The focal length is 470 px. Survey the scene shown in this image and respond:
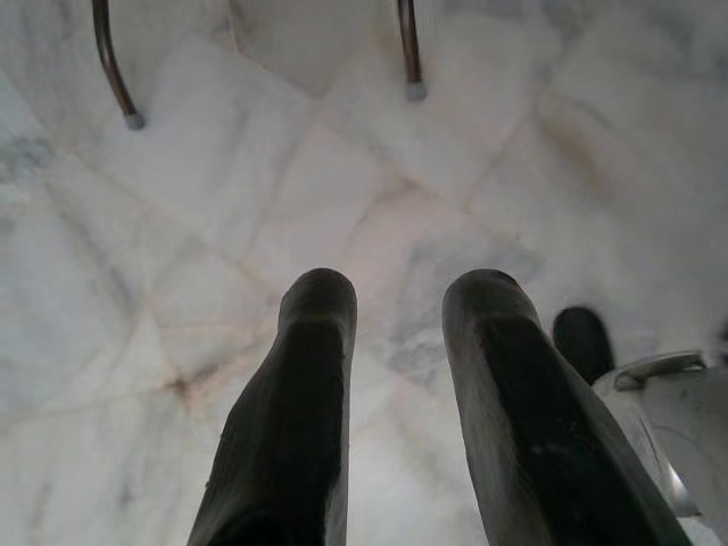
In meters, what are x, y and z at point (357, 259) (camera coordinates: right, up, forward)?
(-0.012, 0.020, 0.682)

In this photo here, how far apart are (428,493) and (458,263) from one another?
0.323m

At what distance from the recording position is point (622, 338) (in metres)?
0.608

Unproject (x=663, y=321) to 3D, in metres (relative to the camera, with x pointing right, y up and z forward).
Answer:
(0.378, -0.060, 0.599)

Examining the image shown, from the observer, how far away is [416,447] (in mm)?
665

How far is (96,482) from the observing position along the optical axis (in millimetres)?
784

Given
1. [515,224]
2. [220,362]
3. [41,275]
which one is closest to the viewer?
[515,224]

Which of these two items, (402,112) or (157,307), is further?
(157,307)

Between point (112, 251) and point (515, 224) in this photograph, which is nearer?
point (515, 224)

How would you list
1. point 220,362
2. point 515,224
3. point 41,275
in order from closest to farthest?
point 515,224, point 220,362, point 41,275

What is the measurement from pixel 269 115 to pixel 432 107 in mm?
246

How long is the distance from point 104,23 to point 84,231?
1.057 feet

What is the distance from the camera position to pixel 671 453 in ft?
0.832

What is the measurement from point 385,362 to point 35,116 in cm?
73.3

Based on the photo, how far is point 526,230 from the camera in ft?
2.080

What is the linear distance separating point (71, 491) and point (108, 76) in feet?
2.206

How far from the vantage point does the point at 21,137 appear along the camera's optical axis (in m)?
0.826

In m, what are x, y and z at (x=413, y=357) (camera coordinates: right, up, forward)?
(0.067, -0.117, 0.665)

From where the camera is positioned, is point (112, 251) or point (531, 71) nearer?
point (531, 71)

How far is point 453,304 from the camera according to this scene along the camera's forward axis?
10.2 cm

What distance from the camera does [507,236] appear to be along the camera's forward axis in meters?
0.639

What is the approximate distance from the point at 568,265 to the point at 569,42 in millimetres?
300

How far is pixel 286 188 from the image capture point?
0.707 metres
